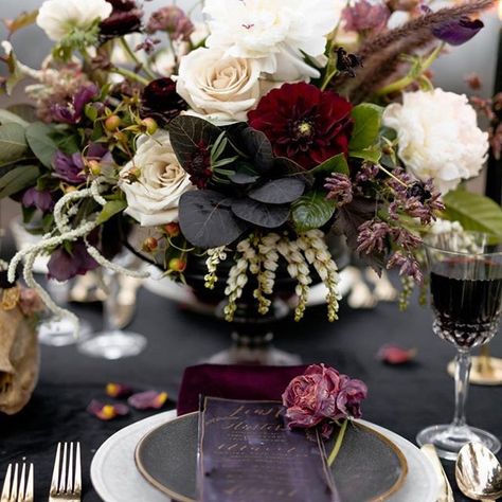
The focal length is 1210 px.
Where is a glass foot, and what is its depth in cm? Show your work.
Pixel: (113, 344)
Edges: (78, 347), (145, 342)
Span in pixels = sqrt((145 - 78)**2 + (347 - 342)**2) = 67 px
Physical span ~ 8.1 cm
Distance from the camera = focal length * physical span / span in pixels = 1210 * 8.1 / 67 = 146.3 cm
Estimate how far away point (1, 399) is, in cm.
122.1
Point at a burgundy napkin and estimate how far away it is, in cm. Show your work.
Pixel: (233, 383)
Edges: (180, 390), (304, 371)
Span in pixels = sqrt((304 - 180)**2 + (390 - 371)**2) = 125 px
Physical span ~ 12.5 cm
Distance from the camera = focal length * physical span / span in pixels = 1210 * 12.5 / 125 = 121.0 cm
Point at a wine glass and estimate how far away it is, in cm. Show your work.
Pixel: (111, 323)
Edges: (111, 359), (119, 256)
Span in pixels = sqrt((119 - 111)**2 + (359 - 256)**2) = 103 px
Physical span ~ 12.6 cm
Distance from the camera = focal length * physical span / span in pixels = 1210 * 12.6 / 103 = 148.0 cm
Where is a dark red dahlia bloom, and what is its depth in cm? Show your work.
Pixel: (304, 123)
Edges: (250, 111), (350, 135)
Span in pixels = sqrt((350 - 250)**2 + (135 - 111)**2) = 103 px
Physical span ~ 9.6 cm
Distance from the camera = focal length * physical span / span in pixels = 1210 * 9.6 / 103 = 112.8 cm
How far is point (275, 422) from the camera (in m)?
1.112
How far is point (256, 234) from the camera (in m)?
1.143
